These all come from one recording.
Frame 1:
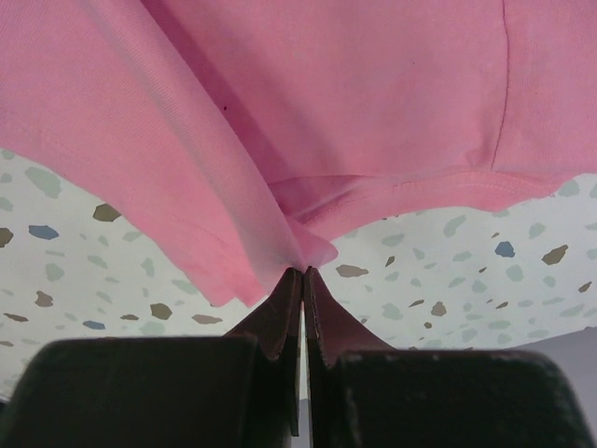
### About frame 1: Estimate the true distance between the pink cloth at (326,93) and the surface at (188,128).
2.5 inches

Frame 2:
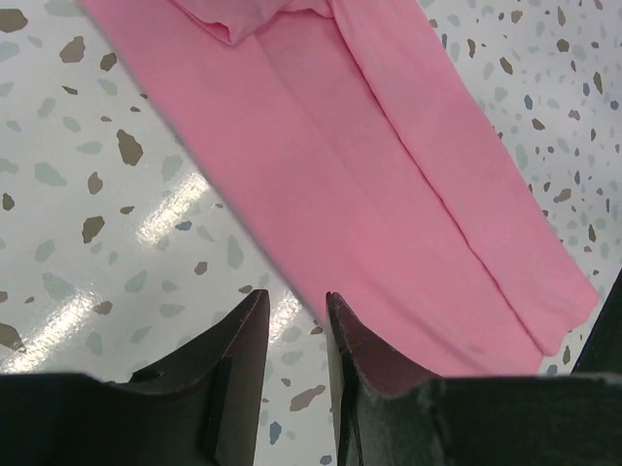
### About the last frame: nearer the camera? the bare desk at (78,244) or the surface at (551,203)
the bare desk at (78,244)

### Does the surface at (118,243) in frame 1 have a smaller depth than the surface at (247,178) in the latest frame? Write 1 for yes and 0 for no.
1

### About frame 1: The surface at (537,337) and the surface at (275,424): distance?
13.8 inches

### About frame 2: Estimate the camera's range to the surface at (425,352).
12.8 inches

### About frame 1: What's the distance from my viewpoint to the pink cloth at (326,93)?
6.5 inches

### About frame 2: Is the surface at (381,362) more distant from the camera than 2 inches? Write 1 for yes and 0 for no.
1

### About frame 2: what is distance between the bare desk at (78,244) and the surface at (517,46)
17.8 inches

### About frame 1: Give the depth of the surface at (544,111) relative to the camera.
6.8 inches

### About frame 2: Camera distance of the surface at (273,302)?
11.2 inches

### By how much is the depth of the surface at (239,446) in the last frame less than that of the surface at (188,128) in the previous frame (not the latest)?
2.6 inches

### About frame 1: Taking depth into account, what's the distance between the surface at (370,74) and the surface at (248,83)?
2.1 inches

